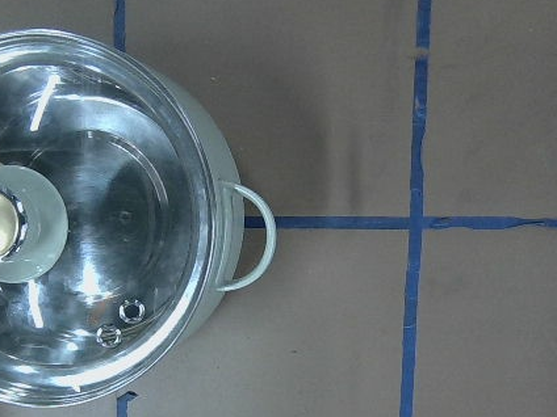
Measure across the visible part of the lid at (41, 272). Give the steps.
Actual size ≈ 24.5 cm
Edge pixels: (41, 30), (41, 404)
Size in the image = 404 - 30 = 374 px
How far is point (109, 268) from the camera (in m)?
0.486
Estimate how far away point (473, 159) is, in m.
0.474
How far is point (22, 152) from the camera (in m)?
0.488
